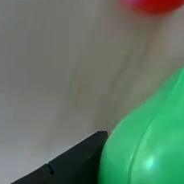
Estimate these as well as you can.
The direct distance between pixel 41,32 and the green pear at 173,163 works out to 6.9 cm.
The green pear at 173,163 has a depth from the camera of 6.9 cm.
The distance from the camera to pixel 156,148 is 7.1 cm.
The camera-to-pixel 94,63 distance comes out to 10.5 cm.
